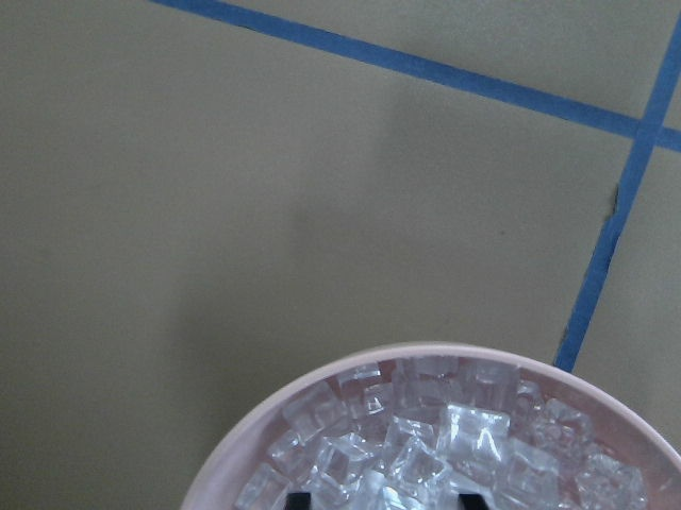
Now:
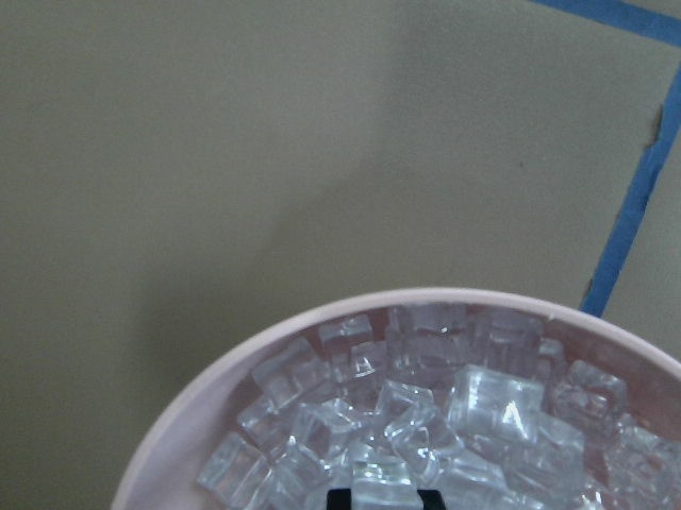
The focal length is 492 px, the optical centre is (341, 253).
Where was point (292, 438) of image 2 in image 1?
[314, 467]
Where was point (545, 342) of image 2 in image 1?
[524, 383]
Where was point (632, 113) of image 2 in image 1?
[593, 190]
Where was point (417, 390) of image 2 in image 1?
[420, 425]
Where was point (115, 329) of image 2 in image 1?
[158, 374]
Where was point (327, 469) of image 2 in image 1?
[345, 493]
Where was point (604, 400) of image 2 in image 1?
[572, 430]
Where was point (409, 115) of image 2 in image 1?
[408, 192]
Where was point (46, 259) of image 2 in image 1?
[100, 313]
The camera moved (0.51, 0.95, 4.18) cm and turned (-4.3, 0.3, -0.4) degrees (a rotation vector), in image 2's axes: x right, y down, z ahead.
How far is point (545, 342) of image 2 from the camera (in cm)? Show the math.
Match in image 1: (524, 383)
Lens distortion: small
Corrected for the turn = (524, 383) rotated by (4.3, -0.3, 0.4) degrees = (517, 345)
Disparity in x = 517 − 545 = -28 px
Pixels from centre = 517 − 341 = 176 px
Depth = (focal length × move right − pixels from centre × move ahead) / disparity = (492 × 0.51 − 176 × 4.18) / (-28) = (250.92 − 735.68) / (-28) = -484.76 / (-28) = 17.3 cm
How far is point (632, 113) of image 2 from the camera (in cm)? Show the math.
Match in image 1: (593, 190)
Lens distortion: small
Corrected for the turn = (593, 190) rotated by (4.3, -0.3, 0.4) degrees = (593, 154)
Disparity in y = 154 − 113 = 41 px
Pixels from centre = 154 − 253 = -99 px
Depth = (focal length × move down − pixels from centre × move ahead) / disparity = (492 × 0.95 − (-99) × 4.18) / 41 = (467.4 − (-413.82)) / 41 = 881.22 / 41 = 21.5 cm
